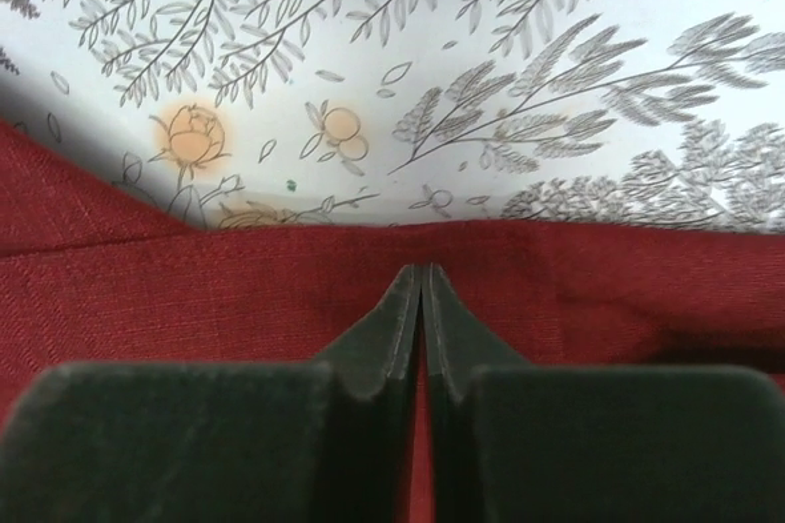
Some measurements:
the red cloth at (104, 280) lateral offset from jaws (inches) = 3.6 left
